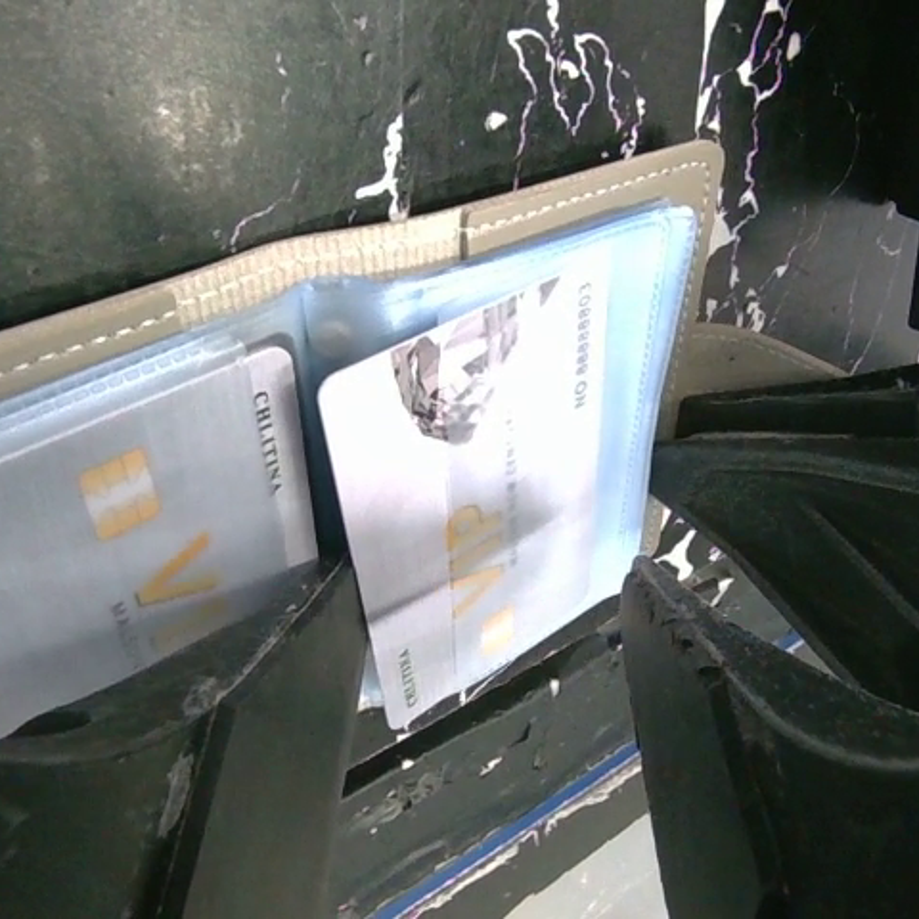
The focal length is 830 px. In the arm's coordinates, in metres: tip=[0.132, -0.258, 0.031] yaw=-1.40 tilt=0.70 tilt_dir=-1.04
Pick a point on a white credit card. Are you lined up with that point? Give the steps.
White credit card: at (462, 416)
Where the gripper would land if it went straight down: (466, 547)
Error right in the image ≈ 0.000 m
Error up in the image ≈ 0.029 m
Image right, in the arm's axes = (cos(yaw), sin(yaw)) = (cos(-1.40), sin(-1.40)) = (0.170, -0.985)
Image up, in the arm's axes = (-sin(yaw), cos(yaw)) = (0.985, 0.170)
Move = error right * image right + error up * image up = 0.000 * (0.170, -0.985) + 0.029 * (0.985, 0.170) = (0.029, 0.005) m
Goal = tip + move = (0.132, -0.258) + (0.029, 0.005) = (0.161, -0.253) m
Distance to move = sqrt(0.029^2 + 0.005^2) = 0.029 m
Lined up (within 0.02 m)? 0.029 >= 0.02, so no
